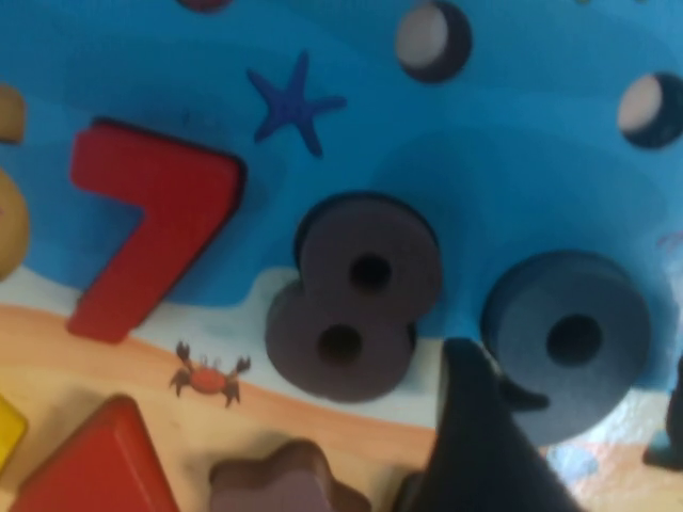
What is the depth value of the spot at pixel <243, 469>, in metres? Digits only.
0.136

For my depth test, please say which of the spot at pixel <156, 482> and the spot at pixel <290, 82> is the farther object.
spot at pixel <156, 482>

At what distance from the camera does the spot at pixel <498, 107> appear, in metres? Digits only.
0.109

